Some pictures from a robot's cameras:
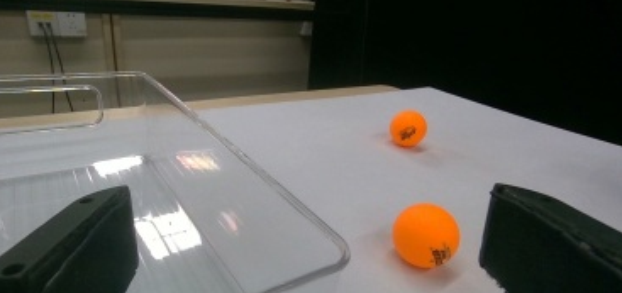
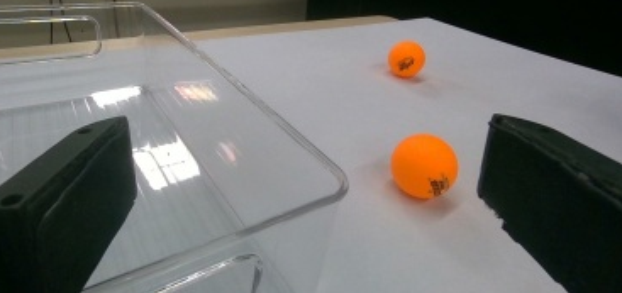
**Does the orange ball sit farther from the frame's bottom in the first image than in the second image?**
no

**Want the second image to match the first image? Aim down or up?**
up

